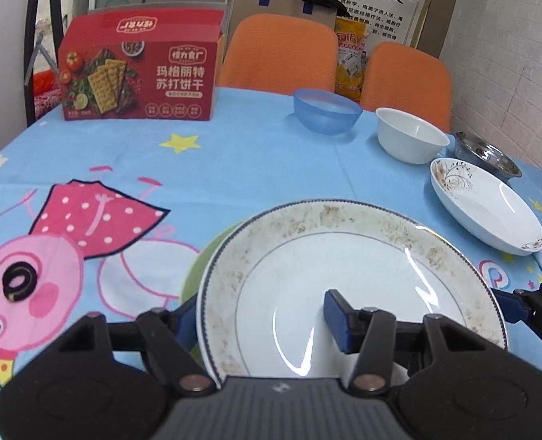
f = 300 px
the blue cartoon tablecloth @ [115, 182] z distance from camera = 25.2 cm.
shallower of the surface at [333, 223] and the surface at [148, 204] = The surface at [333, 223].
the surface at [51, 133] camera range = 31.3 cm.
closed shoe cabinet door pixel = No closed shoe cabinet door visible.
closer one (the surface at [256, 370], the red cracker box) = The surface at [256, 370].
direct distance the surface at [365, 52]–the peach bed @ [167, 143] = No peach bed in view.
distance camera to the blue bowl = 36.1 cm.
